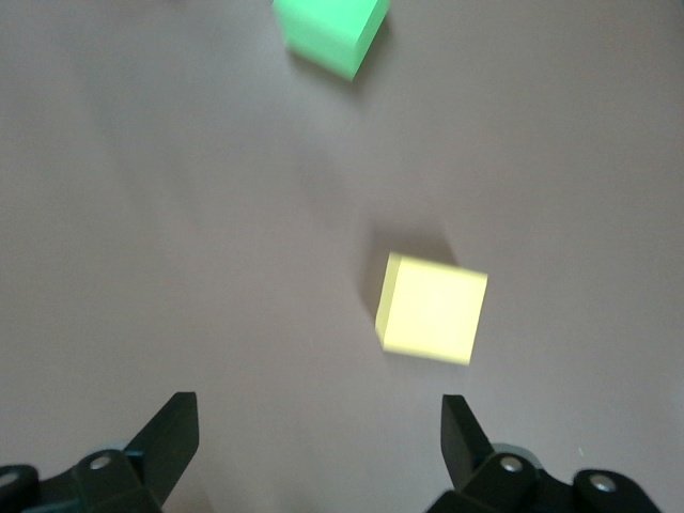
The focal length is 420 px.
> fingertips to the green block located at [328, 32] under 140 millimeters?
No.
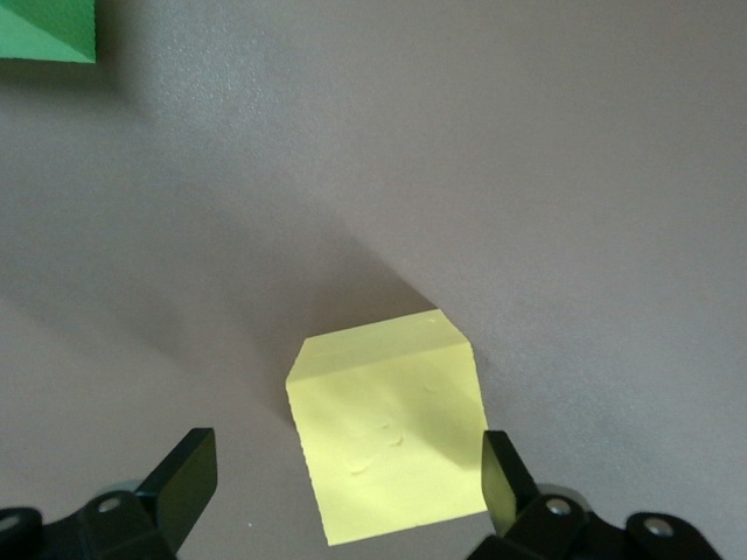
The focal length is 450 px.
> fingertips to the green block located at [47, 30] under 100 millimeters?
No.
